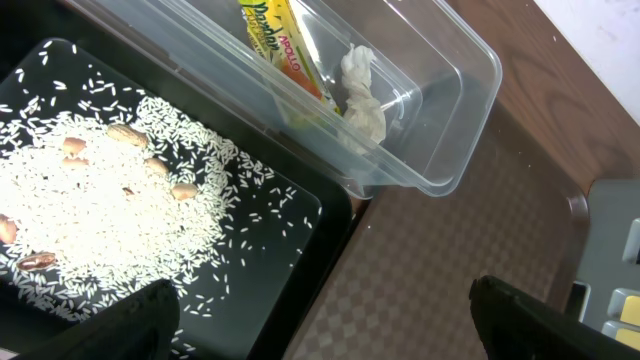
**Question:** which of point (545, 196) and point (449, 211) does the camera see from farther away
[1] point (545, 196)
[2] point (449, 211)
**Answer:** [1] point (545, 196)

**Question:** Quick one: depth of point (426, 131)?
[1] 59.2 centimetres
[2] 29.4 centimetres
**Answer:** [2] 29.4 centimetres

**Question:** Need depth of point (493, 152) from the camera.
[1] 164.4 centimetres
[2] 102.0 centimetres
[3] 63.3 centimetres
[4] 39.2 centimetres
**Answer:** [4] 39.2 centimetres

**Question:** Which is the more faraway one, point (173, 80) or point (424, 201)?
[1] point (424, 201)
[2] point (173, 80)
**Answer:** [1] point (424, 201)

**Question:** At what distance from the camera does point (431, 47) appear?
[1] 14.2 centimetres
[2] 53.8 centimetres
[3] 27.7 centimetres
**Answer:** [3] 27.7 centimetres

